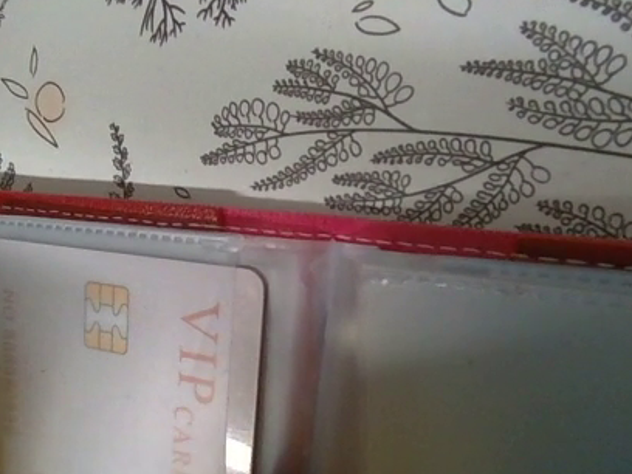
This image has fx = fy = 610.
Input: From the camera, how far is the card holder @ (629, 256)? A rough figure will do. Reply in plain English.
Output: About 76 millimetres.
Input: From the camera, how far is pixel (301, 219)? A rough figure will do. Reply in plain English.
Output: About 91 millimetres.
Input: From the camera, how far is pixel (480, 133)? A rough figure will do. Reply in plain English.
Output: About 82 millimetres.
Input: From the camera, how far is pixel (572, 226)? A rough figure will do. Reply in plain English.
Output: About 78 millimetres.
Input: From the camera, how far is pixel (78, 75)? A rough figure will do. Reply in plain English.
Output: About 107 millimetres.
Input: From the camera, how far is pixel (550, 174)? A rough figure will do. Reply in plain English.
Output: About 79 millimetres.
